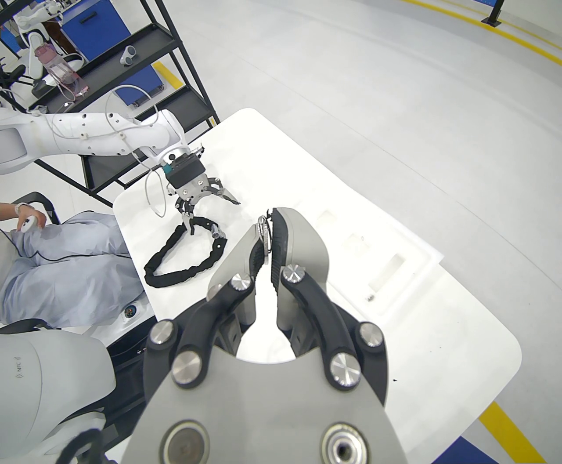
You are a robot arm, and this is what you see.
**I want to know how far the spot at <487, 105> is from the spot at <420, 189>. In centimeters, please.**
88.5 centimeters.

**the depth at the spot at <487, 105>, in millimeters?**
1265 millimeters.

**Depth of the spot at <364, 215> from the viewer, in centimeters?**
49.1 centimeters.

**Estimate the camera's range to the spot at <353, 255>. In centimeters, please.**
46.3 centimeters.

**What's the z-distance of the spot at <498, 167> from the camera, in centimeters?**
108.7 centimeters.

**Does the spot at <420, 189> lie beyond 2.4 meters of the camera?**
No.

